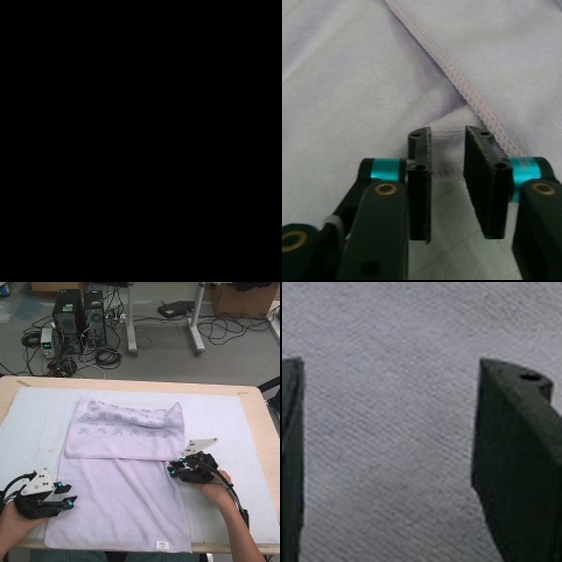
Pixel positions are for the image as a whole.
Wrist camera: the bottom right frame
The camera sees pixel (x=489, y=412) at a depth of 9.6 cm.
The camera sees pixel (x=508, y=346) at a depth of 14.2 cm.
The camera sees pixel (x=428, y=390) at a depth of 13.4 cm.
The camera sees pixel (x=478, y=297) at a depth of 14.8 cm.
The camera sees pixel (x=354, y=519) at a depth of 11.8 cm.
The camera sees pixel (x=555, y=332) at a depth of 14.6 cm.
